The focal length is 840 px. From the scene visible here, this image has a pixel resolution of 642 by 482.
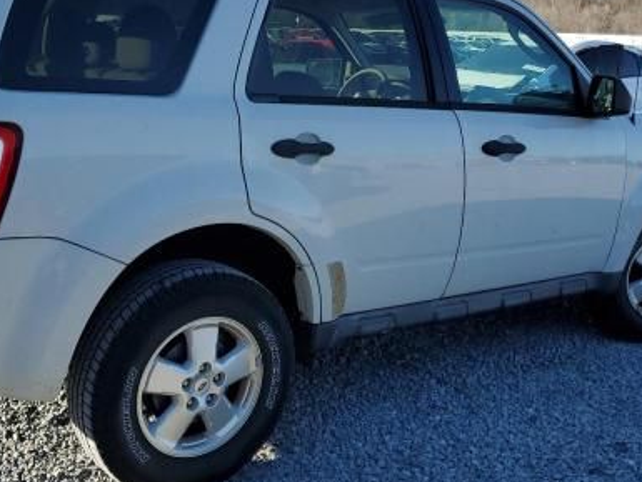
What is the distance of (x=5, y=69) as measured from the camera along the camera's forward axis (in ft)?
7.93

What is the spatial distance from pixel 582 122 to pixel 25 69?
2.71m

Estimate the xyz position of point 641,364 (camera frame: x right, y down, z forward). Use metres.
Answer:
(1.64, 0.63, 4.51)

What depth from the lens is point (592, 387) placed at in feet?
13.6

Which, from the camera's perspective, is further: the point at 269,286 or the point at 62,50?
the point at 269,286

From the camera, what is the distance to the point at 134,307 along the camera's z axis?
2.69m

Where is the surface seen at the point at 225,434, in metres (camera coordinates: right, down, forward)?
(-0.34, 0.69, 3.02)

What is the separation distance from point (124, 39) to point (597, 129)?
248 cm

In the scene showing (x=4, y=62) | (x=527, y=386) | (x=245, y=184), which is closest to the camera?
(x=4, y=62)

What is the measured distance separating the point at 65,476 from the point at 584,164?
2709mm

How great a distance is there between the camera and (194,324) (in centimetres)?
285

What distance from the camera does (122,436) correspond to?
2.76 meters

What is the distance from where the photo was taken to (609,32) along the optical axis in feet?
176

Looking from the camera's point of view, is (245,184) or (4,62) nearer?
(4,62)

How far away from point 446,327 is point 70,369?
8.54ft

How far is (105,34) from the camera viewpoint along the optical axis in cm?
265

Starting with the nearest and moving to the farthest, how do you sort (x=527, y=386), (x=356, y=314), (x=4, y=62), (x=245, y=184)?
(x=4, y=62), (x=245, y=184), (x=356, y=314), (x=527, y=386)

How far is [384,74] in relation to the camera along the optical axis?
3453 millimetres

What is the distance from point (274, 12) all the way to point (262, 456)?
169cm

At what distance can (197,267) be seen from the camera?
2849mm

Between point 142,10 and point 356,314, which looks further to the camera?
point 356,314

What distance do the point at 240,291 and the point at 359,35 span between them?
4.03 feet

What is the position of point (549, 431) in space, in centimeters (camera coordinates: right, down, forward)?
(95, 79, 367)
